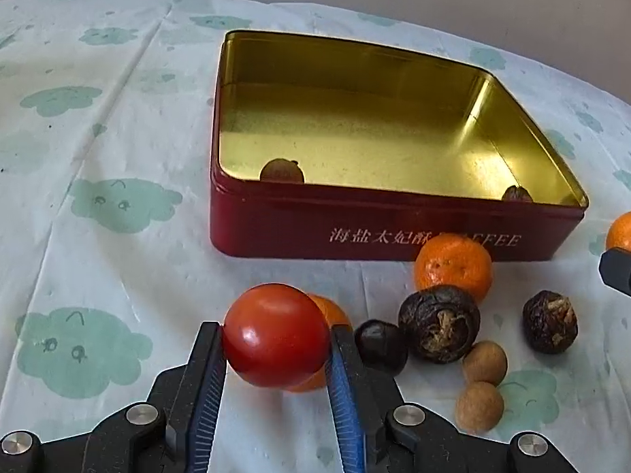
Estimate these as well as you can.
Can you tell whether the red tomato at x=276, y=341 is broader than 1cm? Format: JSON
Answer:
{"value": true}
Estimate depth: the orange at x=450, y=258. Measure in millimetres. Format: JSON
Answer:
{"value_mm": 191}
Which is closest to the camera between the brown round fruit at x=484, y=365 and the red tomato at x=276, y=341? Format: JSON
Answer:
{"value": "red tomato"}
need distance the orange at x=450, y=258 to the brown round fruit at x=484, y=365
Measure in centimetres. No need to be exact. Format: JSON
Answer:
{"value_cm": 5}
